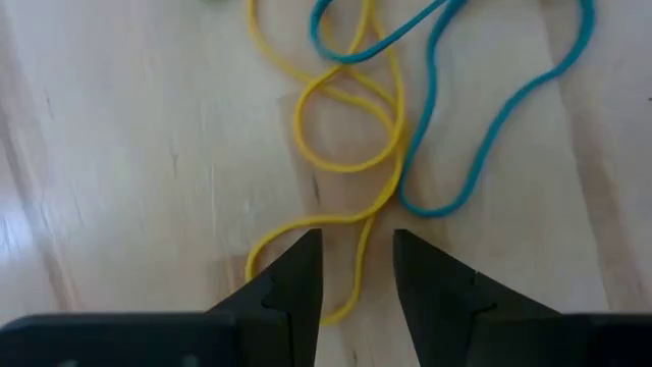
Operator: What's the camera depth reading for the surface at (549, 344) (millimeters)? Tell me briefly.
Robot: It's roughly 41 mm from the lens.
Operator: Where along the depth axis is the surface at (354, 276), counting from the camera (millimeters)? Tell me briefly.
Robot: That's 112 mm.
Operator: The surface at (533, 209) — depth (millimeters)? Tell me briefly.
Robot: I'd estimate 105 mm.
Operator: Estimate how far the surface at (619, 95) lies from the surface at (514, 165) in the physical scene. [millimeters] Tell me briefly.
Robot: About 37 mm.
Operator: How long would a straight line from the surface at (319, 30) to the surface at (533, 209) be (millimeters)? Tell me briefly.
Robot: About 90 mm apart.
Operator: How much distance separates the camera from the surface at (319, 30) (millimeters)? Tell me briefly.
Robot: 107 mm.
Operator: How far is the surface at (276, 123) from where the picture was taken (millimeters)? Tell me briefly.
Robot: It's roughly 111 mm from the lens.
